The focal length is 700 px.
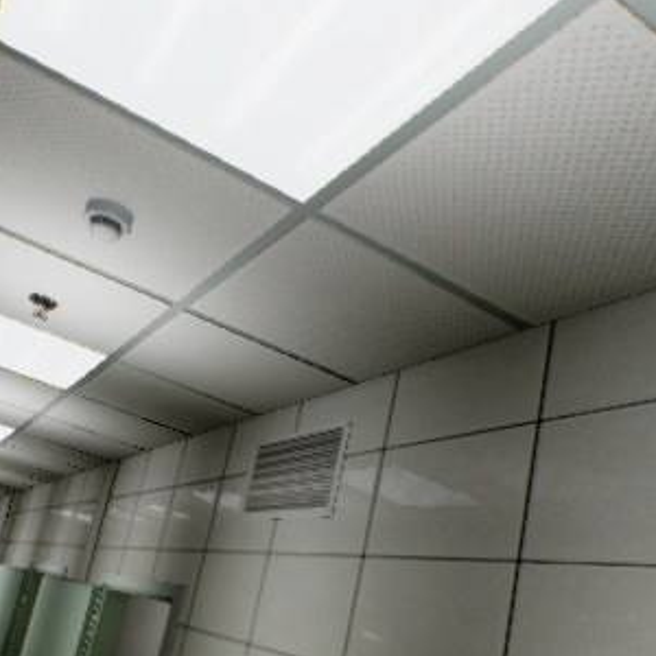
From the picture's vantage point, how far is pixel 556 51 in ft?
5.46

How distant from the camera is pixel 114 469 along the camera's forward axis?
6.49 meters

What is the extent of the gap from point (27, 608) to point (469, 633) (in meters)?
7.26

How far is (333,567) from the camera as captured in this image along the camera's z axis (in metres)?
3.08

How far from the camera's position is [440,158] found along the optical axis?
200 cm

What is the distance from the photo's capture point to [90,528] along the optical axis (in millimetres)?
6451

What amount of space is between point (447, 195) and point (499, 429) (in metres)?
0.95

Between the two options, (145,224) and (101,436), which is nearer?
(145,224)

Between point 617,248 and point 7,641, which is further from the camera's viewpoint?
point 7,641

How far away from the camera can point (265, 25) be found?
169 centimetres

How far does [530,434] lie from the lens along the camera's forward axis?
253 cm

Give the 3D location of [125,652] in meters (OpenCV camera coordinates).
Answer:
(-1.93, 3.11, 6.08)

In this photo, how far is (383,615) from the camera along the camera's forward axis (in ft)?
8.82

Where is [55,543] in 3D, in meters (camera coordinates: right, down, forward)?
(-3.20, 2.51, 7.53)

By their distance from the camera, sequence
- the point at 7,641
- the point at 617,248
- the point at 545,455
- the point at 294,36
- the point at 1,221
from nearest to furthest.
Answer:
1. the point at 294,36
2. the point at 617,248
3. the point at 545,455
4. the point at 1,221
5. the point at 7,641

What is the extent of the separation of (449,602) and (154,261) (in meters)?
1.68

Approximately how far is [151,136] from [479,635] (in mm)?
1871

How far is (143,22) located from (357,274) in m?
1.13

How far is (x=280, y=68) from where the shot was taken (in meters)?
1.80

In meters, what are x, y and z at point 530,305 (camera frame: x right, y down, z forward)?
(0.66, -0.05, 2.58)

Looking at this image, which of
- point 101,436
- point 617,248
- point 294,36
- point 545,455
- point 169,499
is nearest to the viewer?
point 294,36

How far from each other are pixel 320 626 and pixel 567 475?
1313 mm

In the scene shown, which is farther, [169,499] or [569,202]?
[169,499]
